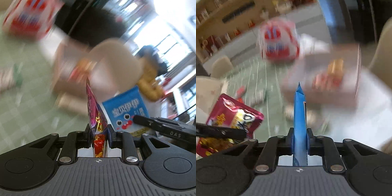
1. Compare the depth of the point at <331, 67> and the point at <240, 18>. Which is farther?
The point at <240, 18> is further away.
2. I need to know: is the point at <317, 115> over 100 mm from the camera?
Yes.
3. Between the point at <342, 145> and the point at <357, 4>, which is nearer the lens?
Looks like the point at <342, 145>.
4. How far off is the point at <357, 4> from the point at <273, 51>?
About 2215 mm, straight-line.
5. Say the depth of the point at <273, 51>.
It's about 555 mm away.
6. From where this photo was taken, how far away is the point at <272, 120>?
I'd estimate 357 mm.
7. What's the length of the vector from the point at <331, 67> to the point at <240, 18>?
Around 1627 mm.
